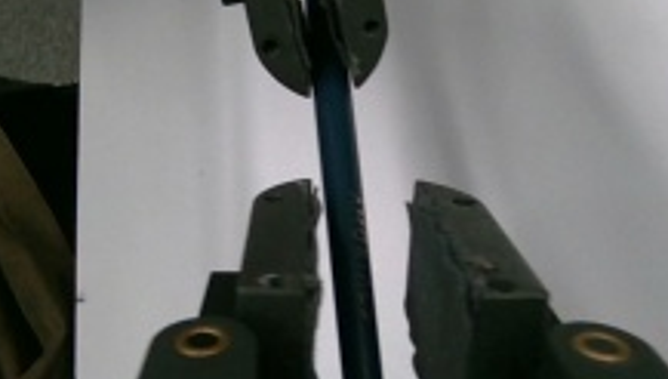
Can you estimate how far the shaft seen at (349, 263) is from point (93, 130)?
about 179mm
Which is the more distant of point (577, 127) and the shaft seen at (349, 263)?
point (577, 127)
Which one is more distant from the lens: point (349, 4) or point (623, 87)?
point (623, 87)
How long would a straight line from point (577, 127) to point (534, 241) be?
about 45mm
